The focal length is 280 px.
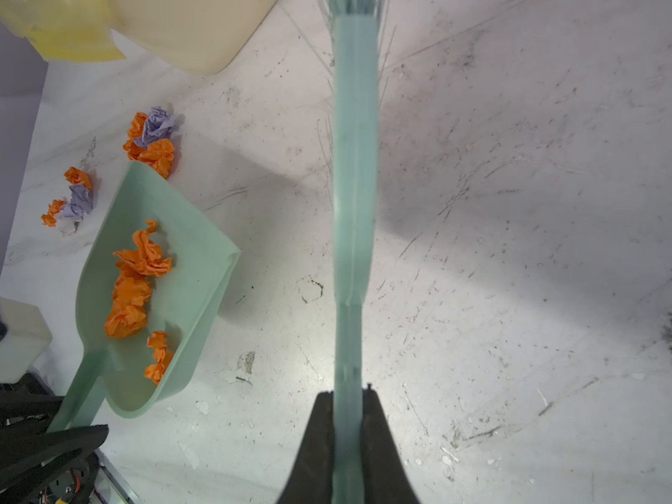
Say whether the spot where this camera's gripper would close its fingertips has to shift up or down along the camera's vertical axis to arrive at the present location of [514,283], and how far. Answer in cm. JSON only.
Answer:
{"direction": "up", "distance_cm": 3.0}

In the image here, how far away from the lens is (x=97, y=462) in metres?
0.340

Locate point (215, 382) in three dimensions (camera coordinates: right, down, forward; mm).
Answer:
(-111, 112, 267)

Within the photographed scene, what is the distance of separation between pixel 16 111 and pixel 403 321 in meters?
0.668

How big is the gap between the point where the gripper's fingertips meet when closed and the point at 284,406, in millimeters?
161

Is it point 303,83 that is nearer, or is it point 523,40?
point 523,40

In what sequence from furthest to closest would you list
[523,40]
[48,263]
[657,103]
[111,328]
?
[48,263], [111,328], [523,40], [657,103]

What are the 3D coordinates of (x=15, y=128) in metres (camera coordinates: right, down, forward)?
(-0.517, -0.187, 0.466)

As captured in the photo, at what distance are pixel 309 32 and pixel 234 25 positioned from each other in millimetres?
68

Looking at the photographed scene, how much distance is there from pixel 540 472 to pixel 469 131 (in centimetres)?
19.5

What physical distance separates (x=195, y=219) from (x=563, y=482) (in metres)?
0.268

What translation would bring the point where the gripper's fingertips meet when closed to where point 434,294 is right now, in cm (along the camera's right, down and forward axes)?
(6.5, -2.1, 9.3)

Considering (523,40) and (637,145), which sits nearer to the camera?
(637,145)

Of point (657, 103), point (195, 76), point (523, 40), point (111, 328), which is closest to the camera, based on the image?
point (657, 103)

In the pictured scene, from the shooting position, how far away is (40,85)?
1.503 ft

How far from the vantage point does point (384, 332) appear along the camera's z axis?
0.202m

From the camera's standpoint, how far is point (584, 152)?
0.514 feet

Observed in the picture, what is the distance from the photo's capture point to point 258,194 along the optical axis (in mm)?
255

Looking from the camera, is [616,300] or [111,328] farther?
[111,328]

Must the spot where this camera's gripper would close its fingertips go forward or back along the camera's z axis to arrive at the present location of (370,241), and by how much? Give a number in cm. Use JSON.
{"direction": "back", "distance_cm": 2.5}

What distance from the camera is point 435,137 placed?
0.192 meters

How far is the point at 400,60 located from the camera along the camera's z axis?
20.4 cm

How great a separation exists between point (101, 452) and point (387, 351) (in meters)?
0.367

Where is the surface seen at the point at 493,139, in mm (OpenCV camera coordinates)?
(101, -67, 177)

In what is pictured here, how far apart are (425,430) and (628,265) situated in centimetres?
14.8

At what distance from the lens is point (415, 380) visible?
19.2 centimetres

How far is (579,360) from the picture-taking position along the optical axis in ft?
0.509
